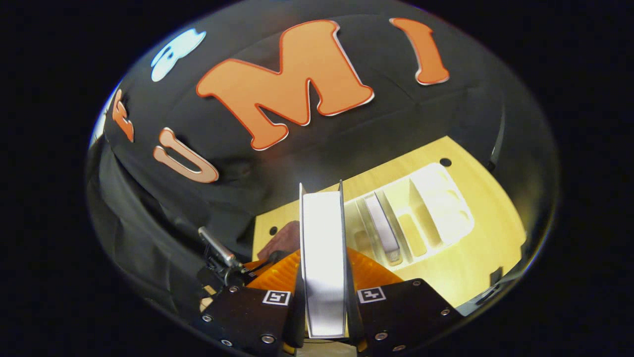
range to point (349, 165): 62 centimetres
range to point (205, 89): 25 centimetres
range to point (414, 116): 44 centimetres
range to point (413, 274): 34 centimetres
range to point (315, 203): 11 centimetres
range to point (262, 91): 30 centimetres
